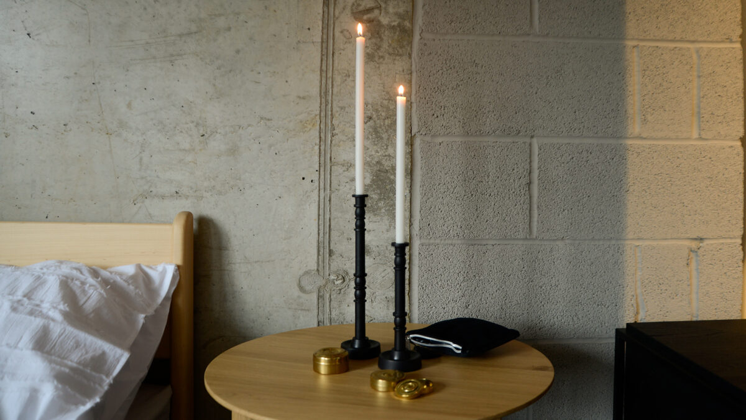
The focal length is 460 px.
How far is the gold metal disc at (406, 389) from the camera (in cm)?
76.9
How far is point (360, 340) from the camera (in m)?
0.950
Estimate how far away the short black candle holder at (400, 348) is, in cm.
88.7
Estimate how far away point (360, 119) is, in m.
0.891
